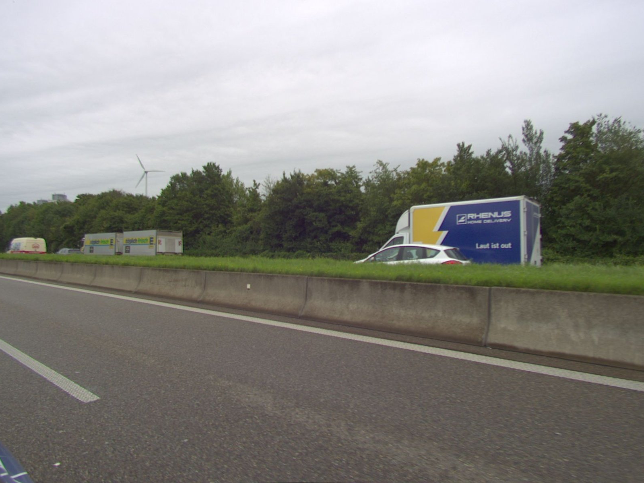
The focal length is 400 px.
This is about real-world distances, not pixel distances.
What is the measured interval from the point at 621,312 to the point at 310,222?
139 feet

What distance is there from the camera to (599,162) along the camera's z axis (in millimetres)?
33769

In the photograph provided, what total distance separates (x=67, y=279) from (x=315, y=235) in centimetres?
3289

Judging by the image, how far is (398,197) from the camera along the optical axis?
4069cm

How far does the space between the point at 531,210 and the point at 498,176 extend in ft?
81.3

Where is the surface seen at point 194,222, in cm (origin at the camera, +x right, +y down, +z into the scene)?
(-2078, -302, 6454)

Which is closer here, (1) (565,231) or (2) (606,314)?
(2) (606,314)

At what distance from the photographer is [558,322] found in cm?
532

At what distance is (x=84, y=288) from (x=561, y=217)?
16428 mm

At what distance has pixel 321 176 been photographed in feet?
162

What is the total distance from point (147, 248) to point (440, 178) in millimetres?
27329

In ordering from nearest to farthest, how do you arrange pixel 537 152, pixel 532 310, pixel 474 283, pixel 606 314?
1. pixel 606 314
2. pixel 532 310
3. pixel 474 283
4. pixel 537 152

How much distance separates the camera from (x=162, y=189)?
2894 inches

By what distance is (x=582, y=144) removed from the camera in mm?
33769

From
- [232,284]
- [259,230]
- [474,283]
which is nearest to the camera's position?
[474,283]

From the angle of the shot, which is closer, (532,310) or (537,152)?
(532,310)

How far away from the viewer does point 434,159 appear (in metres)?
43.1

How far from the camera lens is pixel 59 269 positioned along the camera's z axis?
17096 millimetres

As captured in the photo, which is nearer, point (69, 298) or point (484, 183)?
point (69, 298)

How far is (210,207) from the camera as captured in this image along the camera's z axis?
67.8 metres

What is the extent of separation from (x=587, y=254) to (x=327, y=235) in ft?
116

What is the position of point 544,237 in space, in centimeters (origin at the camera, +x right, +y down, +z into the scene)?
(701, -12, 1301)

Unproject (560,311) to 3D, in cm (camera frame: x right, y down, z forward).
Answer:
(304, 87, 528)
